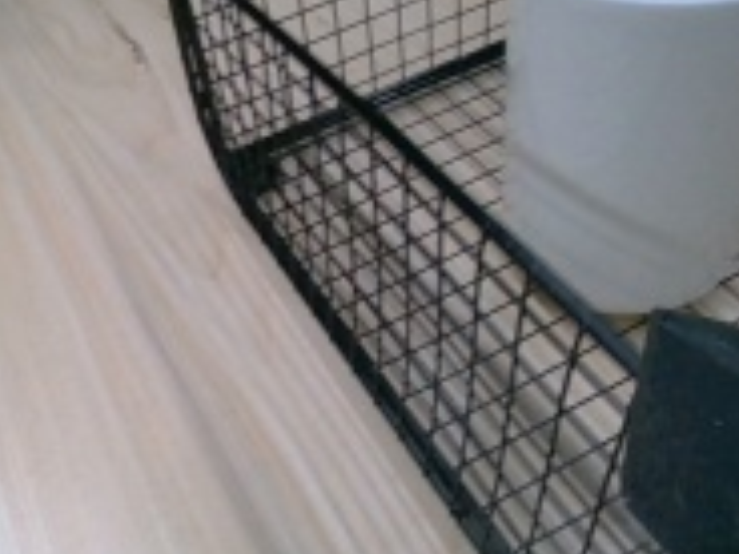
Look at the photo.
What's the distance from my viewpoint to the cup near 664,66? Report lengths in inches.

7.8 inches

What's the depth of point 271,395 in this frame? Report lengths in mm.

262 millimetres

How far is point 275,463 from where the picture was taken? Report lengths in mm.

246 millimetres

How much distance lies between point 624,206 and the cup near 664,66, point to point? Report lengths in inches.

1.6 inches

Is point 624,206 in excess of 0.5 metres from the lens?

No

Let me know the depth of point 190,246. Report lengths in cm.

30.9 centimetres

